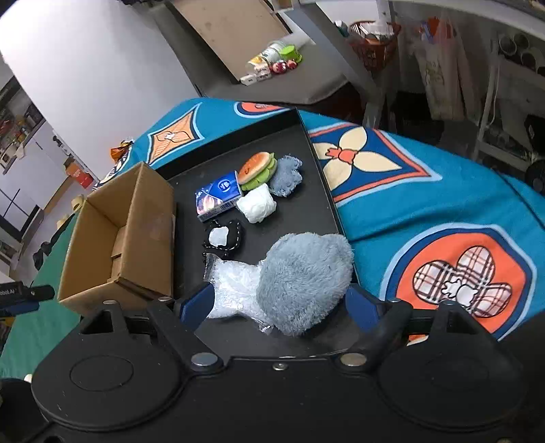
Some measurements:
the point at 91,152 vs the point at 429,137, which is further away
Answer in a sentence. Of the two, the point at 91,152 and the point at 429,137, the farther is the point at 91,152.
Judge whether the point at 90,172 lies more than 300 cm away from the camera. No
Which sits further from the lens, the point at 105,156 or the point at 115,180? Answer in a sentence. Seen from the camera, of the point at 115,180 and the point at 105,156 the further one is the point at 105,156.
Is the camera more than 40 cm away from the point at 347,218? No
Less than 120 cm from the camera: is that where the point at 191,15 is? Yes
